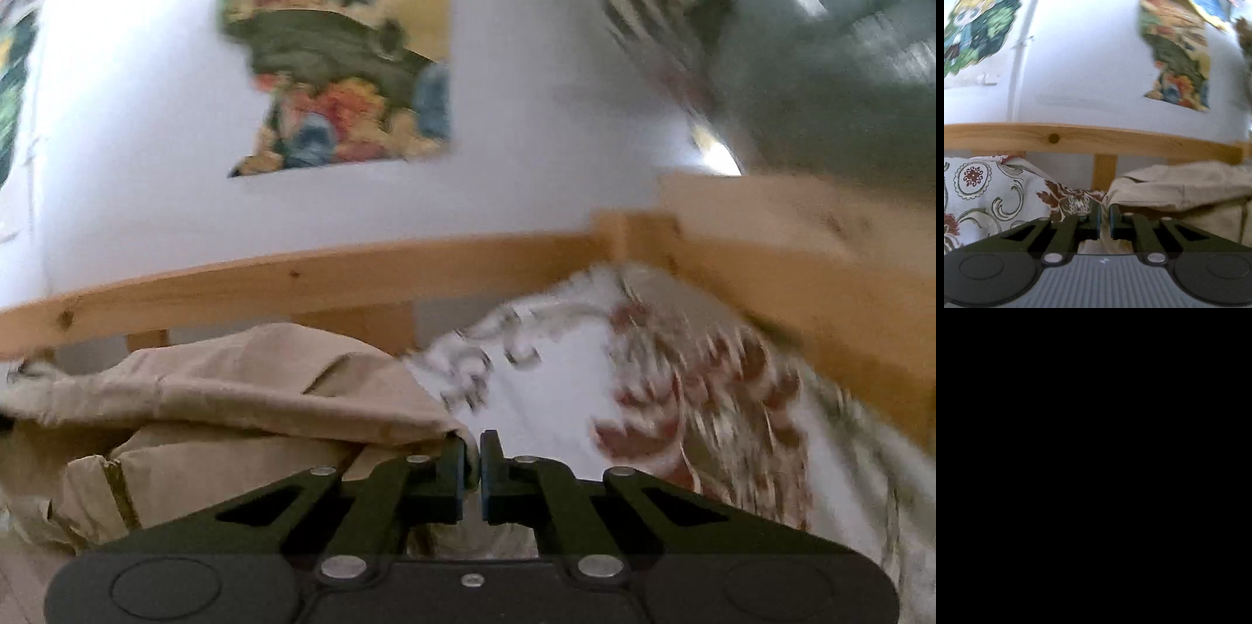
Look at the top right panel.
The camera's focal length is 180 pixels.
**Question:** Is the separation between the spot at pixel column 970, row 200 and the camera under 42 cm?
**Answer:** Yes

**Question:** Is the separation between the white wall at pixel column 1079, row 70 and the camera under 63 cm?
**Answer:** Yes

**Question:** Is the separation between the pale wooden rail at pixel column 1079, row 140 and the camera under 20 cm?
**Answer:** No

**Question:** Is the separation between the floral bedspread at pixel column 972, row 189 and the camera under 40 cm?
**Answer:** Yes

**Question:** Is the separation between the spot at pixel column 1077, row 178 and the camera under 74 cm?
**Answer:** Yes

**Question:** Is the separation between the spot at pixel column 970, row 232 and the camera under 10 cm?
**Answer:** No

